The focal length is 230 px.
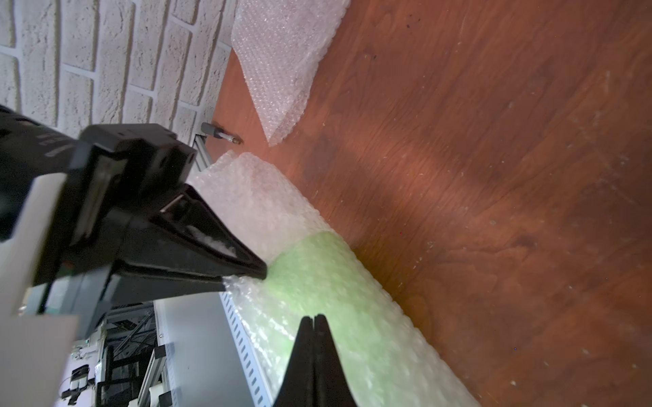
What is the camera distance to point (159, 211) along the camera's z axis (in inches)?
4.93

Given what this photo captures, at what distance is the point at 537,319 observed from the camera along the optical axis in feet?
0.41

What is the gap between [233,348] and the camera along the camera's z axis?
0.37 m

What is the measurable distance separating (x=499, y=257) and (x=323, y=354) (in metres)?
0.13

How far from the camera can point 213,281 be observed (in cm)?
15.0

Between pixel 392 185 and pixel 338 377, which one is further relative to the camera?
pixel 392 185

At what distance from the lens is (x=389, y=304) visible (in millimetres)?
152

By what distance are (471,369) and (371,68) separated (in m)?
0.22

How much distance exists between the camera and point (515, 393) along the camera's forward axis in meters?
0.13

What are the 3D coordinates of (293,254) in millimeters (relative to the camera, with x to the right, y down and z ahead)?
(-16, 35, 160)

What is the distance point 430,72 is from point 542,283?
0.467ft

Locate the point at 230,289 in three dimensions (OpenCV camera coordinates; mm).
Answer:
(-56, 54, 149)

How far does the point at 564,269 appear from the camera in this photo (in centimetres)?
11.7

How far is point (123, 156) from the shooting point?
0.11 m

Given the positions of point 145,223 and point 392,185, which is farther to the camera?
point 392,185

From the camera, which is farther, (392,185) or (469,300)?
(392,185)

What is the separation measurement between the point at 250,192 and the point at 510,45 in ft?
0.66
